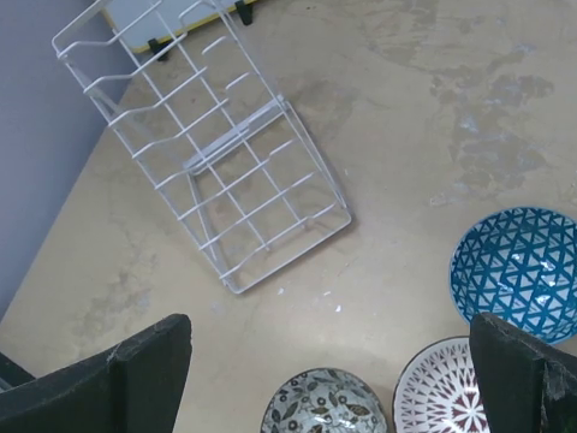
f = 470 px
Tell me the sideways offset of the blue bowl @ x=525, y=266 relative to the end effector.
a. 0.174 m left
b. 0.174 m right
b

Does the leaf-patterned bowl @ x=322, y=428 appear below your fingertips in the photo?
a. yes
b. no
a

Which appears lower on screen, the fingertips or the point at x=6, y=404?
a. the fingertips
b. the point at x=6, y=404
b

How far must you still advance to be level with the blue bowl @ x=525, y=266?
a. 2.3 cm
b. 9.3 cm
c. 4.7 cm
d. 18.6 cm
d

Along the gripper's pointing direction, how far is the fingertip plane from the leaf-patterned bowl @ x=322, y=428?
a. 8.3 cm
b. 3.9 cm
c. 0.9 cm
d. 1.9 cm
a

